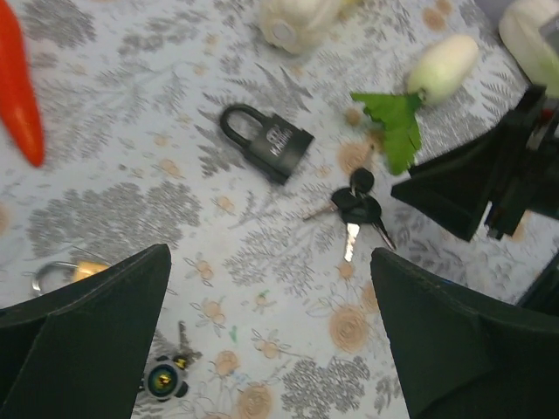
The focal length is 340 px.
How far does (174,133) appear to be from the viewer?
0.316m

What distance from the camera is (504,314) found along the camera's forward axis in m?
0.076

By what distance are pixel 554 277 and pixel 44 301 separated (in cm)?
51.4

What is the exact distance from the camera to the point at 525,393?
0.061 m

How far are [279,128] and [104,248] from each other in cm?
18.4

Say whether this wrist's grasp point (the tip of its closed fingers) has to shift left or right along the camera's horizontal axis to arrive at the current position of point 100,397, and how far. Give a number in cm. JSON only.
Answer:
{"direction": "left", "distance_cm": 4.5}

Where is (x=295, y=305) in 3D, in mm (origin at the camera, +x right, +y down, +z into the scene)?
(21, 83, 307)

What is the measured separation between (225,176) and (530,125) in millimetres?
232

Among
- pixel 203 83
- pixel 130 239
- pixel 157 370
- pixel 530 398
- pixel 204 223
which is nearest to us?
pixel 530 398

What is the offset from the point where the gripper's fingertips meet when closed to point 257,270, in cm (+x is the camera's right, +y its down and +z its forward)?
(-1.2, 3.3, 15.6)

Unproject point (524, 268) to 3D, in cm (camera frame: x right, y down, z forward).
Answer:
(30.1, 6.7, 40.4)

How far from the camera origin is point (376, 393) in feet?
1.006

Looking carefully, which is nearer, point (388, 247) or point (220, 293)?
point (220, 293)

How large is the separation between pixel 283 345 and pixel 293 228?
0.344 ft

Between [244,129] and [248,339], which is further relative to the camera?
[244,129]

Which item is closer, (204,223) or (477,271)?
(204,223)

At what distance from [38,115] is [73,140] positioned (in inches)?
1.17

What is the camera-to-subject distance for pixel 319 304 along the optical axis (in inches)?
12.34

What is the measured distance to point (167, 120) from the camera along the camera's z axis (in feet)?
1.041

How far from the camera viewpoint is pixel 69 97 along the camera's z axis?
29.6 centimetres

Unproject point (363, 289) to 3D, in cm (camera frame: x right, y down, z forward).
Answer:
(8.8, 7.4, 33.2)

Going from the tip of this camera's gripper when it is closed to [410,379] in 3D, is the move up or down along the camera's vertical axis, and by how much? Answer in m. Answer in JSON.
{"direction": "down", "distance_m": 0.034}

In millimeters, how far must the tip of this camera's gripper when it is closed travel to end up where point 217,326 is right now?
159

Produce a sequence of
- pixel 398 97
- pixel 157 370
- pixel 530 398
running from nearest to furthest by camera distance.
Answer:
pixel 530 398, pixel 157 370, pixel 398 97

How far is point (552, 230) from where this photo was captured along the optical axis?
1.433 ft

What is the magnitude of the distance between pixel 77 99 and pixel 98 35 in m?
0.072

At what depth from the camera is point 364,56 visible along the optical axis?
0.419m
